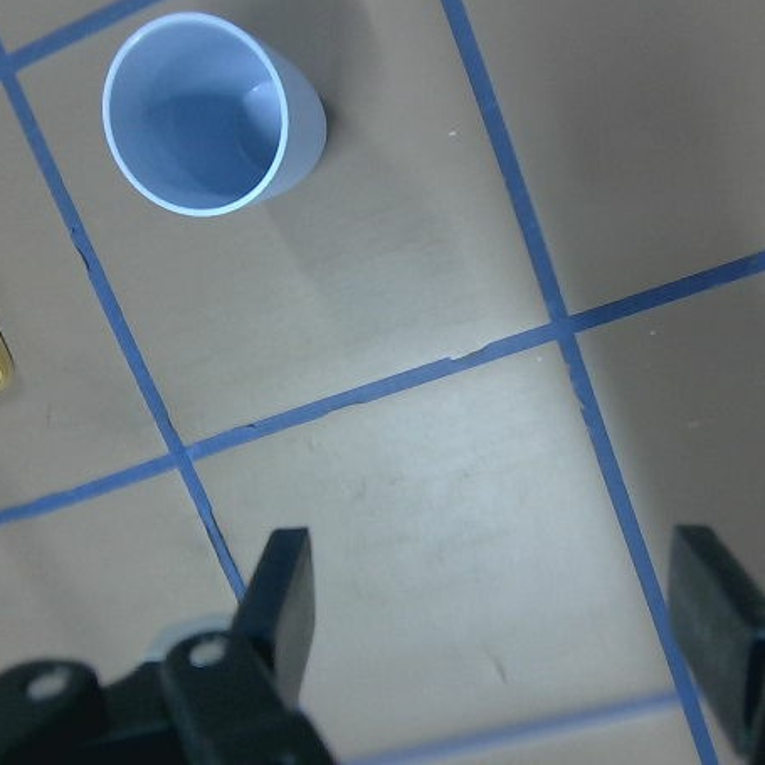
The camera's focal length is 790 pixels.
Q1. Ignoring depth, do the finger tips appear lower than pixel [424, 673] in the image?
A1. No.

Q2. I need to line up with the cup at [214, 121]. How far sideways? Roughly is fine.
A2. About 13 cm to the left, I think.

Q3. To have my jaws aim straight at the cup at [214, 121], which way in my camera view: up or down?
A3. Go up to aim at the cup at [214, 121].

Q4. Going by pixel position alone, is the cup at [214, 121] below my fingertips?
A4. No.

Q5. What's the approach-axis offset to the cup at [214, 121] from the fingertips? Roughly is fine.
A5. 26 cm or so.

